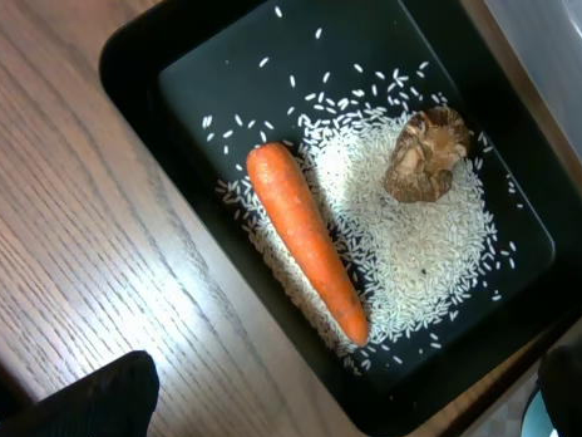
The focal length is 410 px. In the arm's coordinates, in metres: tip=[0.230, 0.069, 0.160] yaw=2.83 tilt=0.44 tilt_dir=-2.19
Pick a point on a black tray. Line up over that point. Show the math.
Black tray: at (181, 74)
Going straight down, the gripper lands at: (313, 274)
Error right in the picture ≈ -0.080 m
Error up in the picture ≈ 0.118 m
Picture right, in the arm's axes = (cos(yaw), sin(yaw)) = (cos(2.83), sin(2.83)) = (-0.952, 0.307)
Picture up, in the arm's axes = (-sin(yaw), cos(yaw)) = (-0.307, -0.952)
Move = error right × picture right + error up × picture up = -0.080 × (-0.952, 0.307) + 0.118 × (-0.307, -0.952) = (0.040, -0.137) m
New position = tip + move = (0.230, 0.069) + (0.040, -0.137) = (0.270, -0.068) m
Length of the move = √(0.040² + (-0.137)²) = 0.143 m
Lined up before moving (within 0.02 m)? 0.143 ≥ 0.02, so no
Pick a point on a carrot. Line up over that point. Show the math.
Carrot: at (276, 175)
Going straight down, the gripper lands at: (313, 274)
Error right in the picture ≈ -0.021 m
Error up in the picture ≈ 0.056 m
Picture right, in the arm's axes = (cos(yaw), sin(yaw)) = (cos(2.83), sin(2.83)) = (-0.952, 0.307)
Picture up, in the arm's axes = (-sin(yaw), cos(yaw)) = (-0.307, -0.952)
Move = error right × picture right + error up × picture up = -0.021 × (-0.952, 0.307) + 0.056 × (-0.307, -0.952) = (0.003, -0.060) m
New position = tip + move = (0.230, 0.069) + (0.003, -0.060) = (0.233, 0.009) m
Length of the move = √(0.003² + (-0.060)²) = 0.060 m
Lined up before moving (within 0.02 m)? 0.060 ≥ 0.02, so no
